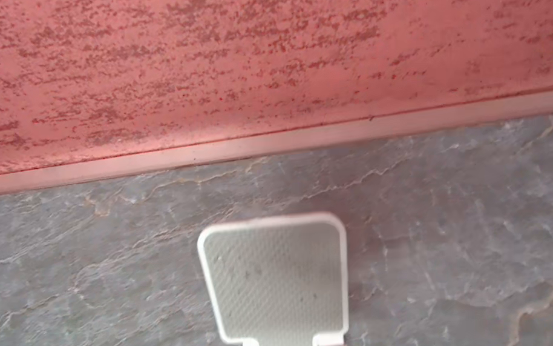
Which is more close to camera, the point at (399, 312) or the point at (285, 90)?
The point at (399, 312).

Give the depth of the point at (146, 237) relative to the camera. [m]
That's 0.318 m.

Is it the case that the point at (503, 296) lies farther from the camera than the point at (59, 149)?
no

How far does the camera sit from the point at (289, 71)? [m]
I'd say 0.323 m.

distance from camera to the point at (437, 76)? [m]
It's about 0.348 m away.

